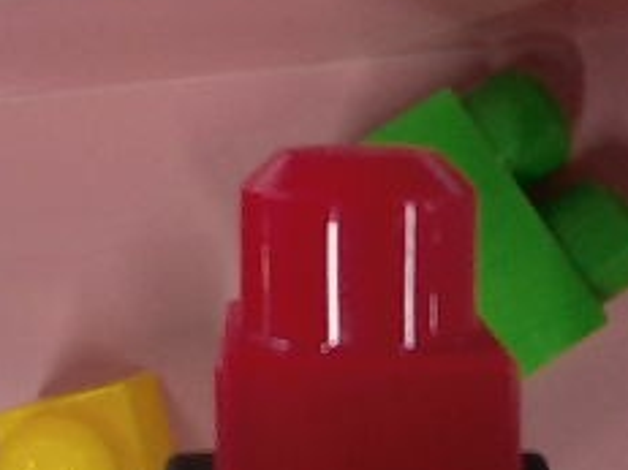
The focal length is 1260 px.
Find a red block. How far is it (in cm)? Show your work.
Position in the image: (368, 463)
Endpoints: (218, 434), (517, 434)
Size in pixels = 517 − 218 = 299 px
Real size ≈ 3.2 cm
Distance from the camera = focal length × real size ÷ size in pixels = 1260 × 3.2 ÷ 299 = 13.5 cm
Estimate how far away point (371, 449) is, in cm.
13.3
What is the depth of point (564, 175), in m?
0.309
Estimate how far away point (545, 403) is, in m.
0.307
